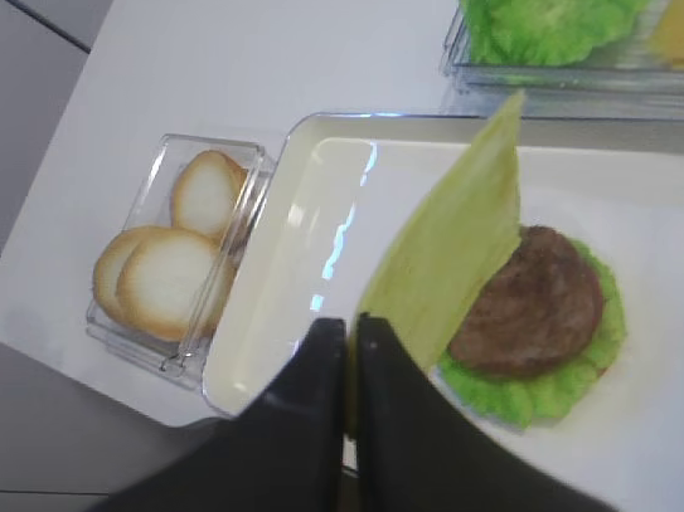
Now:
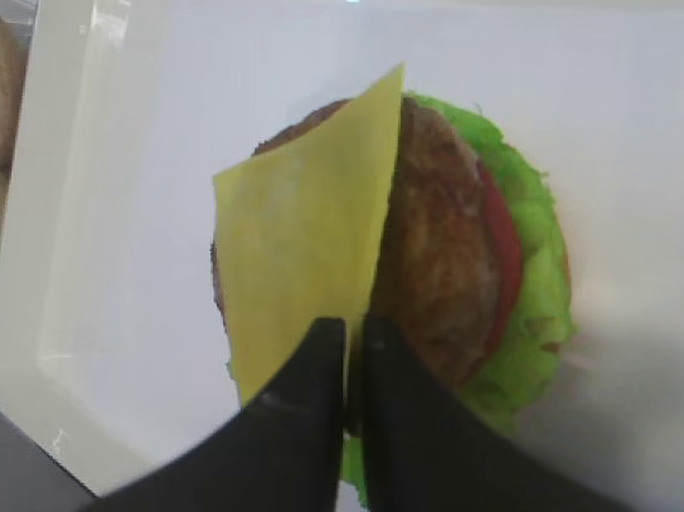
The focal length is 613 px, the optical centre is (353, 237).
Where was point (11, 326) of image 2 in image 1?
[222, 355]
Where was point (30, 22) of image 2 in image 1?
[273, 170]
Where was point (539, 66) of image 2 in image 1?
[600, 224]
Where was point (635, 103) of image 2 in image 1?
[646, 244]
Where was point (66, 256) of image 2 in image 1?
[265, 313]
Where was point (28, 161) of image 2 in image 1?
[256, 250]
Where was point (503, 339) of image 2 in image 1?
[590, 339]
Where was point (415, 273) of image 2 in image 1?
[555, 301]
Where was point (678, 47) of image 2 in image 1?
[665, 222]
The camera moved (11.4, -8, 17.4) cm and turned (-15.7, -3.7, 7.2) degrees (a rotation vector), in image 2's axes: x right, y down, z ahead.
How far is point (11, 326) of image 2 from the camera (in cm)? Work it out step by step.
In image 1: (222, 355)
Lens distortion: small
Without the rotation = (222, 355) rotated by (15.7, 3.7, -7.2) degrees = (270, 198)
Shift in x = 270 - 11 = 259 px
Pixels from centre = 270 - 353 = -83 px
Depth = (focal length · move right - pixels from centre · move ahead) / shift = (613 · 11.4 - (-83) · 17.4) / 259 = (6988.2 - (-1444.2)) / 259 = 8432.4 / 259 = 32.6 cm
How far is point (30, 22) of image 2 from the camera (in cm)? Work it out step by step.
In image 1: (273, 170)
Lens distortion: small
Without the rotation = (273, 170) rotated by (15.7, 3.7, -7.2) degrees = (290, 1)
Shift in x = 290 - 30 = 260 px
Pixels from centre = 290 - 353 = -63 px
Depth = (focal length · move right - pixels from centre · move ahead) / shift = (613 · 11.4 - (-63) · 17.4) / 260 = (6988.2 - (-1096.2)) / 260 = 8084.4 / 260 = 31.1 cm
